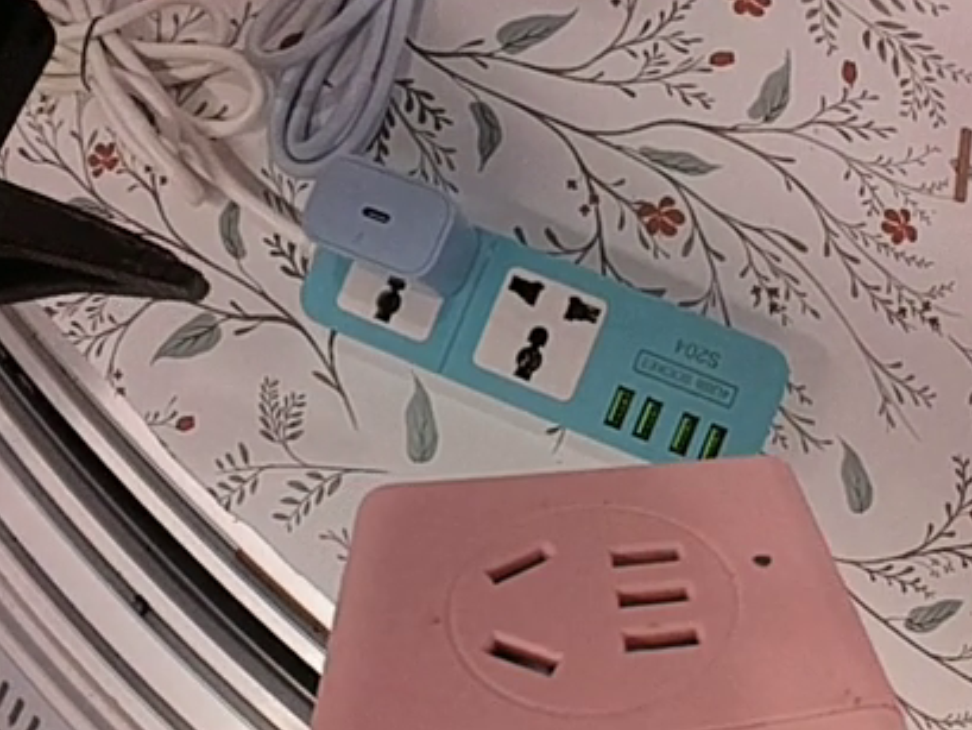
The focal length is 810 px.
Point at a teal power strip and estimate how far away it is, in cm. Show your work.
Pixel: (600, 357)
Edge pixels: (517, 406), (574, 265)
Apparent span = √((574 − 517)² + (406 − 265)²) = 152 px
True span ≈ 4.8 cm
Distance = focal length × true span / apparent span = 810 × 4.8 / 152 = 25.6 cm
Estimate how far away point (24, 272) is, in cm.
13.0
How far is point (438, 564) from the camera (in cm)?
8.9
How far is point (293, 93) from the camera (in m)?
0.277
